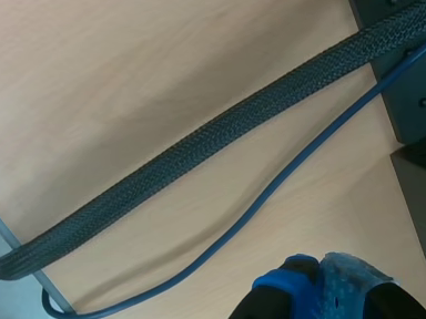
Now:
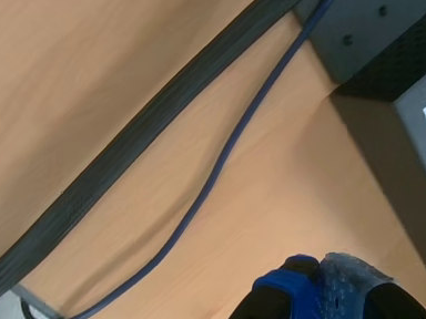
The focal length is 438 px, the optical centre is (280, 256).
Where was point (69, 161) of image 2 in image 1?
[115, 165]
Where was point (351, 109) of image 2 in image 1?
[408, 174]
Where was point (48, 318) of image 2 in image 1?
[61, 309]
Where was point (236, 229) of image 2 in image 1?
[264, 267]
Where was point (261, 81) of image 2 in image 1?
[323, 126]
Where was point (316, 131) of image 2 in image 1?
[370, 187]
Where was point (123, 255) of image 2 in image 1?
[146, 266]
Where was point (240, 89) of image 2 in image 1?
[299, 129]
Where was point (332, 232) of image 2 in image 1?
hidden
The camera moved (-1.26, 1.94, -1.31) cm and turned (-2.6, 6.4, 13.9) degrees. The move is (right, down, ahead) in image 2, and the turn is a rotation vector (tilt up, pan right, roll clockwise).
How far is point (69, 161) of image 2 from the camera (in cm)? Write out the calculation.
Same point in image 1: (115, 165)
Lens distortion: small
Corrected for the turn = (115, 165) rotated by (2.6, -6.4, -13.9) degrees = (34, 190)
Parallax in x = 34 − 69 = -35 px
Pixels from centre = 34 − 280 = -246 px
Depth = (focal length × move right − pixels from centre × move ahead) ÷ parallax = (438 × (-1.26) − (-246) × (-1.31)) ÷ (-35) = (-551.88 − 322.26) ÷ (-35) = -874.14 ÷ (-35) = 25.0 cm
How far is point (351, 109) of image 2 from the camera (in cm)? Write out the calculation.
Same point in image 1: (408, 174)
Lens distortion: small
Corrected for the turn = (408, 174) rotated by (2.6, -6.4, -13.9) degrees = (333, 133)
Parallax in y = 133 − 109 = 24 px
Pixels from centre = 133 − 256 = -123 px
Depth = (focal length × move down − pixels from centre × move ahead) ÷ parallax = (438 × 1.94 − (-123) × (-1.31)) ÷ 24 = (849.72 − 161.13) ÷ 24 = 688.59 ÷ 24 = 28.7 cm
